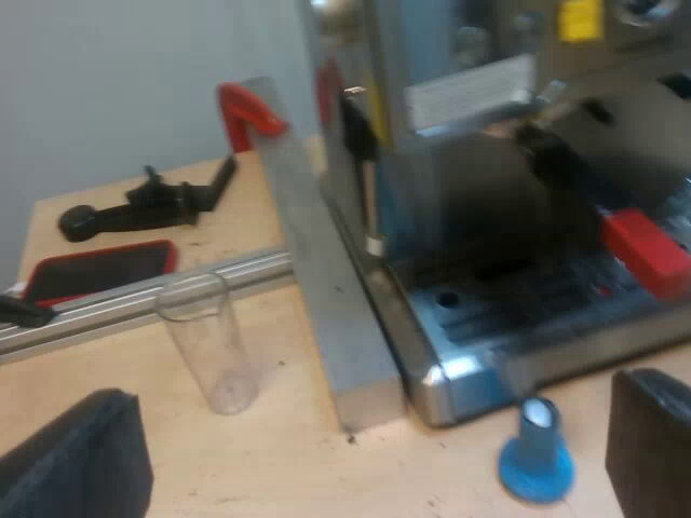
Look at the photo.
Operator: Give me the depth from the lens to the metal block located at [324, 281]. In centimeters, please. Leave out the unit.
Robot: 55.6
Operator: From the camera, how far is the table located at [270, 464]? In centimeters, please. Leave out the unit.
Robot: 48.1
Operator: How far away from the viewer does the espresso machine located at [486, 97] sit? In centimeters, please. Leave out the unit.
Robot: 35.3
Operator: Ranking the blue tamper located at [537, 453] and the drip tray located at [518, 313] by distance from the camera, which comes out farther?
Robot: drip tray
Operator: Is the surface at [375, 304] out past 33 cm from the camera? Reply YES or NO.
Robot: YES
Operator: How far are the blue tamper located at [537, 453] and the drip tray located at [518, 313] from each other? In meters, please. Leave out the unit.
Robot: 0.111
